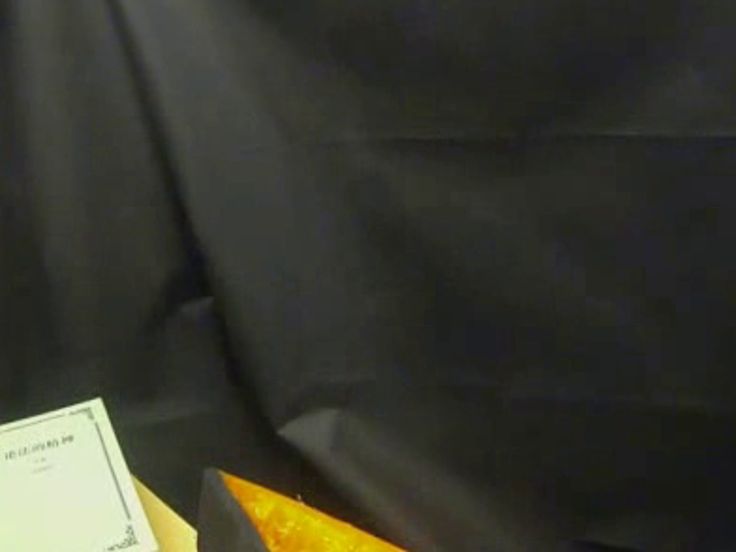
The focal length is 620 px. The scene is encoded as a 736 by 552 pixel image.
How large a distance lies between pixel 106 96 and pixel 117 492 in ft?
1.985

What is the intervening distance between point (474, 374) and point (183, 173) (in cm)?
47.6

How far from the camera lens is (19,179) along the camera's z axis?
73.8 centimetres

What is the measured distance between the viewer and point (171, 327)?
34.70 inches

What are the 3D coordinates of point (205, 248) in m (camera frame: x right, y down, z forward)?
(-0.220, -0.042, 0.796)

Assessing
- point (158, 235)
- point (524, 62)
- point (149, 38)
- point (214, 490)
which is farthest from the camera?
point (158, 235)

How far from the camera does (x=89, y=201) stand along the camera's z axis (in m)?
0.785

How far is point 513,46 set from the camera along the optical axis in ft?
1.951

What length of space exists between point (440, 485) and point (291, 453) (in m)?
0.232

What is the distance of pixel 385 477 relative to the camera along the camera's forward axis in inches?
32.30

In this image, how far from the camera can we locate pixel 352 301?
2.538 feet

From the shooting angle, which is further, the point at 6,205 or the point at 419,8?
the point at 6,205

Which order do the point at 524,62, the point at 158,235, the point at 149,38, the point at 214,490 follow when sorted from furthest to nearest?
the point at 158,235, the point at 149,38, the point at 524,62, the point at 214,490

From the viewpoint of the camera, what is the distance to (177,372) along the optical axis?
2.967ft

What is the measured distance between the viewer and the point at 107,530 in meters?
0.431

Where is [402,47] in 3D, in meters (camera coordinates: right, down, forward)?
(0.060, -0.274, 0.639)

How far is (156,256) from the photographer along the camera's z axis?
835mm

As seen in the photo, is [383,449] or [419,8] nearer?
[419,8]

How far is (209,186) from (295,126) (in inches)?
5.89

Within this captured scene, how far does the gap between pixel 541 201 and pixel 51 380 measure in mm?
746

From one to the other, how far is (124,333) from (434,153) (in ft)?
1.788

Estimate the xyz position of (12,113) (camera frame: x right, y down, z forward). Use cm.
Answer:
(-48.5, -26.7, 71.2)
